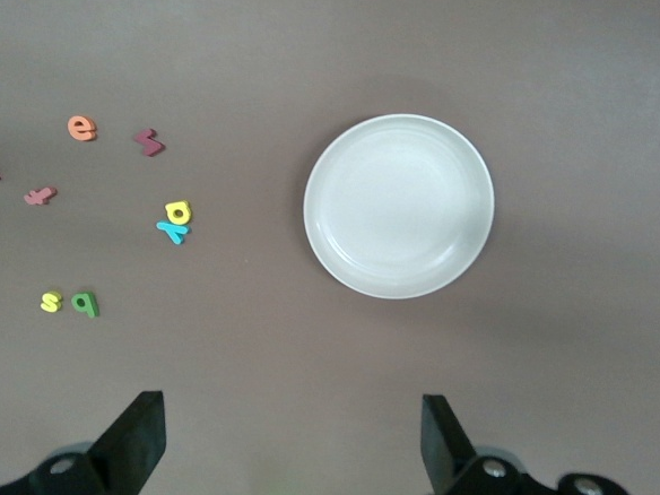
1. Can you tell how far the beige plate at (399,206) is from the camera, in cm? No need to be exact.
That's 48 centimeters.
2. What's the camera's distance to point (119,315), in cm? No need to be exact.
Its depth is about 54 centimeters.
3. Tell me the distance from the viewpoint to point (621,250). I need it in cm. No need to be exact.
I'd say 49 centimeters.
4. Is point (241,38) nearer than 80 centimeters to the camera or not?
yes
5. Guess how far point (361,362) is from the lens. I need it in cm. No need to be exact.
55 centimeters, roughly.
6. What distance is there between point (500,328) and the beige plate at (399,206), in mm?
About 196 millimeters, straight-line.
